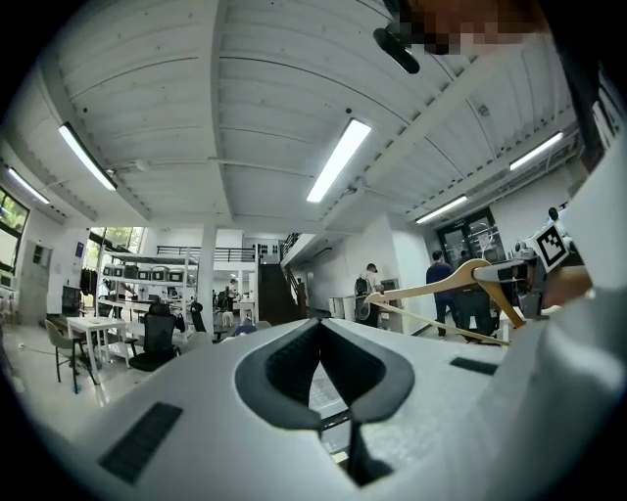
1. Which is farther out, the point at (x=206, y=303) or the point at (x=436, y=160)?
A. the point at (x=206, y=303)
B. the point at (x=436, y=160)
A
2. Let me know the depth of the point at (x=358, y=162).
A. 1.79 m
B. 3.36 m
A
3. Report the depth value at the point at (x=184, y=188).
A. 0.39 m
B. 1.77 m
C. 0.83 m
B
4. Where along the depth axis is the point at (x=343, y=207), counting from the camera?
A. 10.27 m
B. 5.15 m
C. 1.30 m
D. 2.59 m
D
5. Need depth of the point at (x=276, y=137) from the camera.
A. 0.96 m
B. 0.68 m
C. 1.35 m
C
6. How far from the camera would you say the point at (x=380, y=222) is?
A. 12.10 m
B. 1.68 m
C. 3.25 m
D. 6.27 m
C
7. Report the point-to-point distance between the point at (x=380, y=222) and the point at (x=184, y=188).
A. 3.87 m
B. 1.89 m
A
